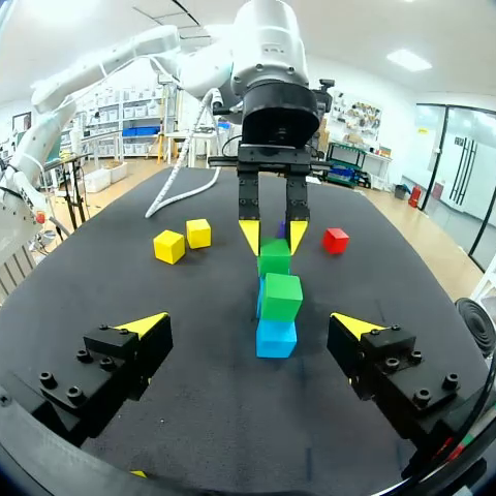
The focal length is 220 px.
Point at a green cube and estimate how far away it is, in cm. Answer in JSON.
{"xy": [282, 289], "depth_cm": 17.4}
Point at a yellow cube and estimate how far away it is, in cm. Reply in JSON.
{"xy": [169, 243], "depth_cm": 25.8}
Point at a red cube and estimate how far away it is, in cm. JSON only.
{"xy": [335, 242], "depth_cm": 33.2}
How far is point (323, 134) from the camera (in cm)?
335.6
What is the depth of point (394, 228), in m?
0.472
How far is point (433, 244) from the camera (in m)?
2.257
